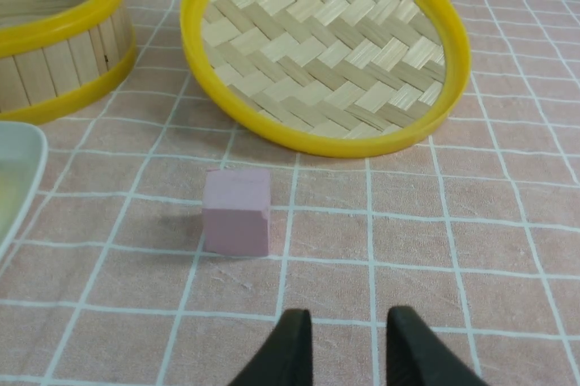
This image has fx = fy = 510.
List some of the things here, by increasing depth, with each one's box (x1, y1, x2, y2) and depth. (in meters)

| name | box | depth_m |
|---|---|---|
| pink cube block | [202, 169, 271, 256] | 0.262 |
| round woven bamboo lid | [202, 0, 446, 139] | 0.394 |

